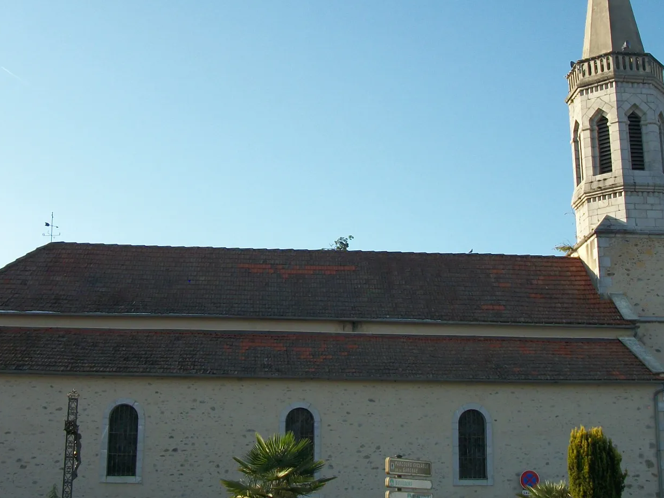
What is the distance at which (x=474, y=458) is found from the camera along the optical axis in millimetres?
23247

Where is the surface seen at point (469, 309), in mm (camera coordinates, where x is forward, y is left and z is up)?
(26030, -3979, -1746)

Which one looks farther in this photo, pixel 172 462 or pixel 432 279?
pixel 432 279

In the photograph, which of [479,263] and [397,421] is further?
[479,263]

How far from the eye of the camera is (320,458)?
22.8 meters

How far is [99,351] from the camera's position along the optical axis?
23512mm

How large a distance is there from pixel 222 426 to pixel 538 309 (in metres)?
9.89

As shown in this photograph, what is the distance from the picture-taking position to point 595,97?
29012 mm

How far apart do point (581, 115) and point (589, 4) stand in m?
4.14

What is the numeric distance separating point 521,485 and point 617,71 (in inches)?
542

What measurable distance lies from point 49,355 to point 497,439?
11672 mm

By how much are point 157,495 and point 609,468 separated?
10757 millimetres

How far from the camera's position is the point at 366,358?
2383cm

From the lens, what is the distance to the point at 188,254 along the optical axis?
27566 mm

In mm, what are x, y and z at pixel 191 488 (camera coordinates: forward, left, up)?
(22394, 3450, -5891)

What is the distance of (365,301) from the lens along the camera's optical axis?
26.0 meters

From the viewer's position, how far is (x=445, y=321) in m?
25.4

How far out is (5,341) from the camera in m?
23.6

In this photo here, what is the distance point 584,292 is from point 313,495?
10495 millimetres

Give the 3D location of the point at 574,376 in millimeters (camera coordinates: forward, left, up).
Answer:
(23540, -6348, -3342)
